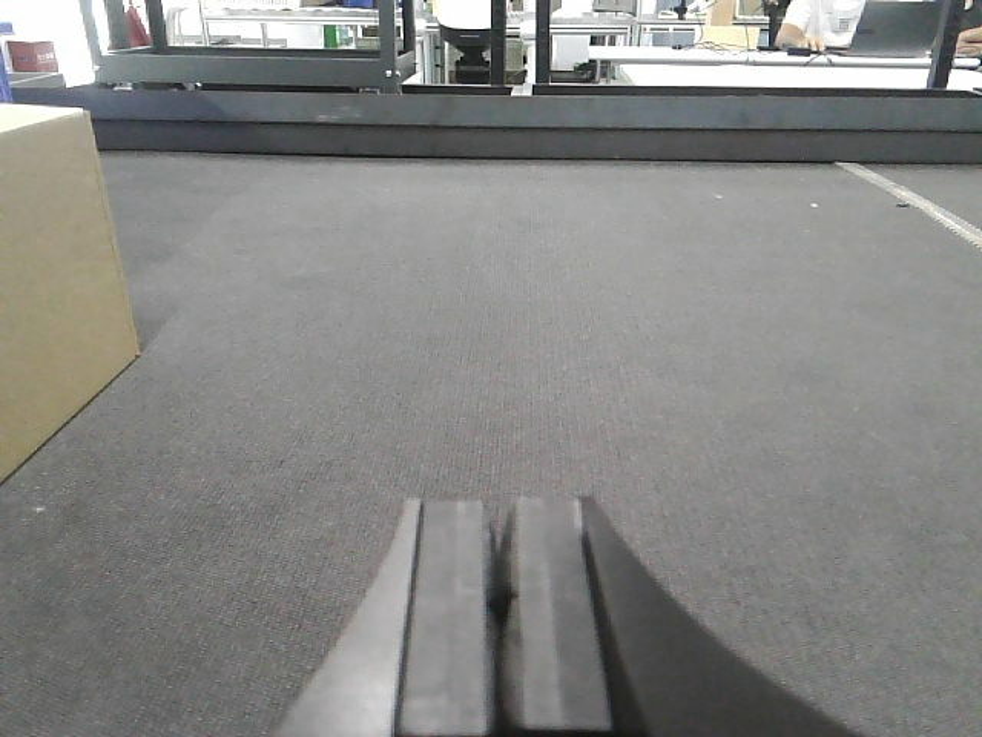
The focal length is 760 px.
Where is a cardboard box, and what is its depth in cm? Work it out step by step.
Location: (66, 318)
Endpoints: (69, 109), (69, 419)
Size in pixels = 419 - 109 = 310 px
Actual size ~ 16.3 cm
Depth = focal length * actual size / size in pixels = 760 * 16.3 / 310 = 40.0 cm
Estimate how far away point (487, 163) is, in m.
0.975
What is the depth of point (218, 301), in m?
0.559
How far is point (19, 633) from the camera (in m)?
0.276
